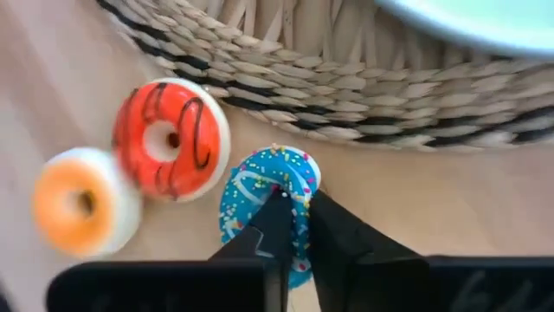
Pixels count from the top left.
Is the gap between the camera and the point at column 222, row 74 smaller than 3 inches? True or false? false
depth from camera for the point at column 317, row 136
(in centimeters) 11.1 centimeters
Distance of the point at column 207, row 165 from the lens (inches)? 4.3 inches
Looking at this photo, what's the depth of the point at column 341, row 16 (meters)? 0.106 meters
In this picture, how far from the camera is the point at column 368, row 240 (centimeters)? 6.6 centimeters
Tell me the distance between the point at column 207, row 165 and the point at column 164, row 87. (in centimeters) 3.4 centimeters
